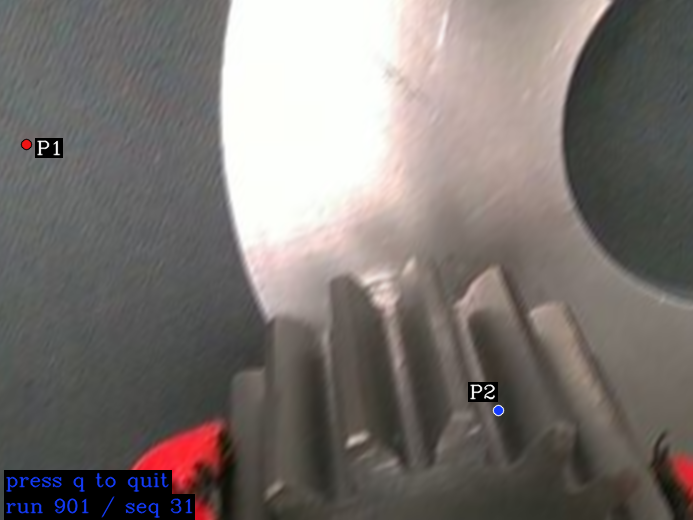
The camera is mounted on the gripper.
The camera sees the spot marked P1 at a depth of 0.132 m.
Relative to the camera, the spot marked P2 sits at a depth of 0.087 m.
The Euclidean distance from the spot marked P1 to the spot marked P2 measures 0.078 m.
